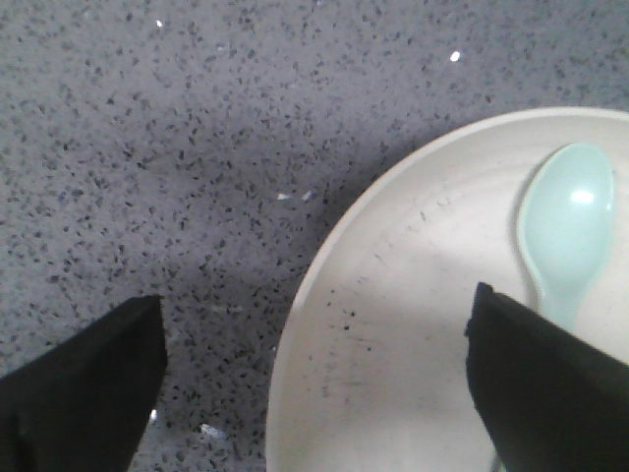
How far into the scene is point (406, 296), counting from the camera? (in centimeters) 16.8
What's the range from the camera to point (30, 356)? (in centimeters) 15.5
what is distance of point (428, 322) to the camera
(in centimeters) 16.8
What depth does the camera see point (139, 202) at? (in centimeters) 16.7
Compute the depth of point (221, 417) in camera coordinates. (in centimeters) 15.7
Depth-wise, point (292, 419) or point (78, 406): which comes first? point (78, 406)
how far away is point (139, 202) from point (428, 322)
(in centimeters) 10.8
